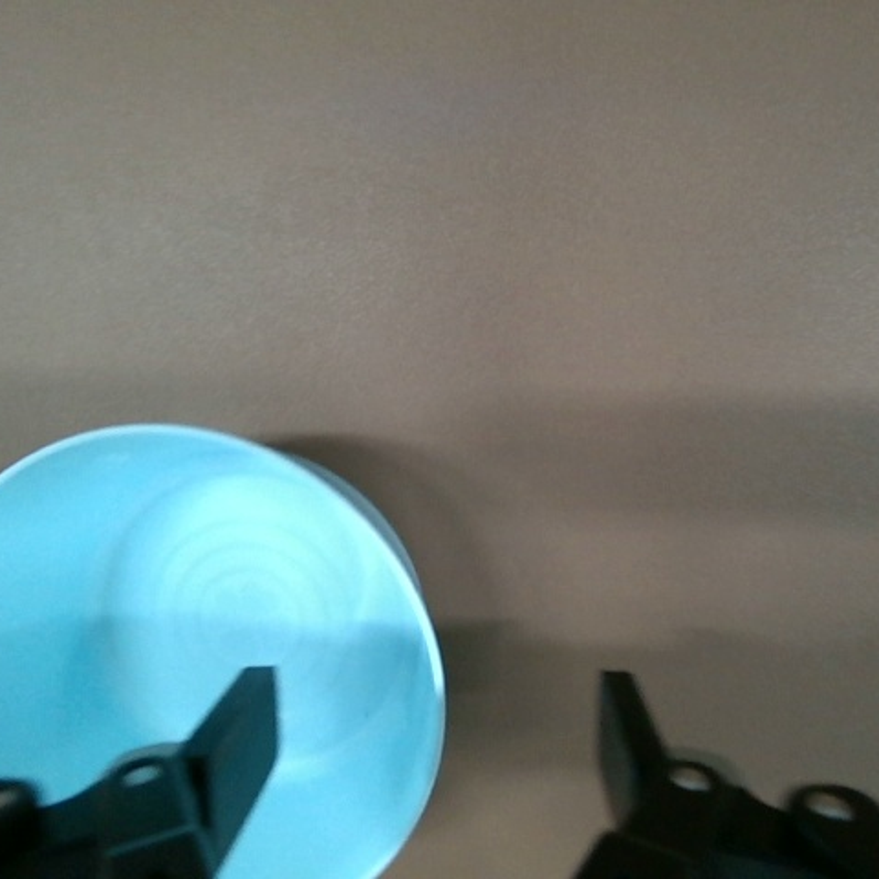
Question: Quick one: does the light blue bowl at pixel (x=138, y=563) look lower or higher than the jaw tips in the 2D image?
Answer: Higher

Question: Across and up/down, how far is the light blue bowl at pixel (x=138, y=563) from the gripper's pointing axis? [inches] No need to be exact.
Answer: Left: 3 inches, then up: 1 inch

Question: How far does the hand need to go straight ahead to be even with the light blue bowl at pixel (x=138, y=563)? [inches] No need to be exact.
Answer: Roughly 1 inch

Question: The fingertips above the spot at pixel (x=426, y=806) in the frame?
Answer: Yes

